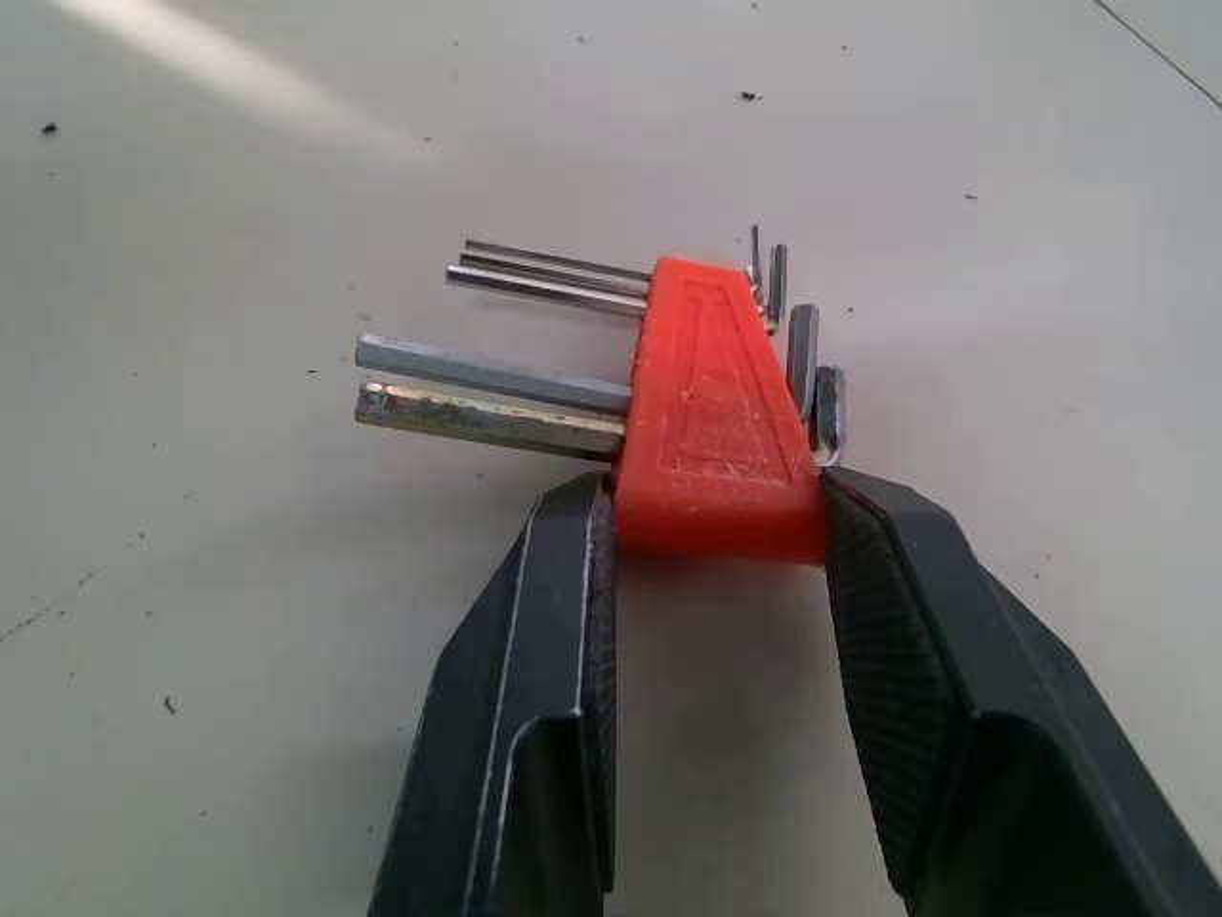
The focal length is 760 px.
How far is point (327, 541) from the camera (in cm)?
10.1
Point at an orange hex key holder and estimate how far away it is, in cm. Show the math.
Location: (715, 438)
Opposite edges: (355, 362), (842, 400)
Size in the image = √((842 - 355)² + (400 - 362)²) = 488 px
Physical size ≈ 6.7 cm
Depth = focal length · physical size / size in the image = 760 · 6.7 / 488 = 10.4 cm
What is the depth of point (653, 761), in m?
0.086
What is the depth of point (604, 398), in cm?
9.8
